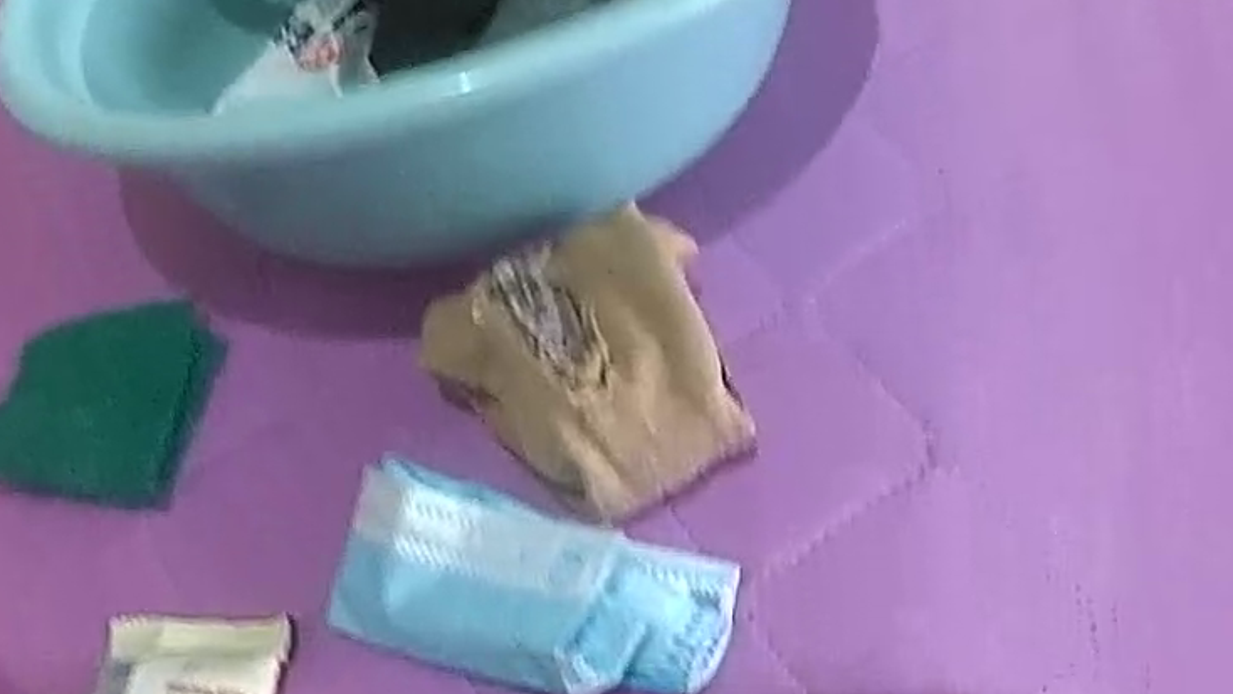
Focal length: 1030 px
Of the green cloth and the tan sock, the one nearer the lens is the tan sock.
The real-world width of the blue face mask is close to 35 mm.
In the real scene, the tan sock at (583, 345) and the blue face mask at (452, 573) are separated by 57 mm, point to point.
The estimated depth of the blue face mask from the camera is 214 mm.
